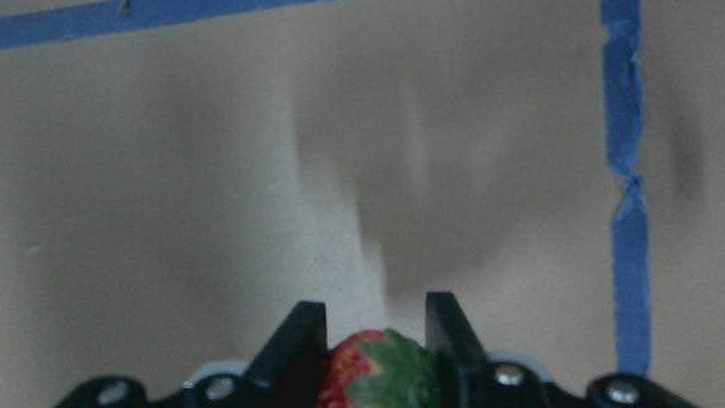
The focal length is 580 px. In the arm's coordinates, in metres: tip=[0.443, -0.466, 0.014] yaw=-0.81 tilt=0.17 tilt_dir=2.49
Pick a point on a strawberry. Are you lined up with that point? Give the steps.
Strawberry: pixel (376, 377)
Spot straight below the gripper: (370, 329)
Gap right in the picture ≈ 0.005 m
Gap up in the picture ≈ 0.007 m (measured in the arm's xy plane; from this camera angle, the point appears below the landing spot)
Picture right, in the arm's axes = (cos(yaw), sin(yaw)) = (cos(-0.81), sin(-0.81)) = (0.689, -0.724)
Picture up, in the arm's axes = (-sin(yaw), cos(yaw)) = (0.724, 0.689)
Move = gap right × picture right + gap up × picture up = 0.005 × (0.689, -0.724) + 0.007 × (0.724, 0.689) = (0.009, 0.001) m
Target = tip + move = (0.443, -0.466) + (0.009, 0.001) = (0.452, -0.465) m
Length of the move = √(0.009² + 0.001²) = 0.009 m
Lined up (within 0.02 m)? 0.009 < 0.02, so yes
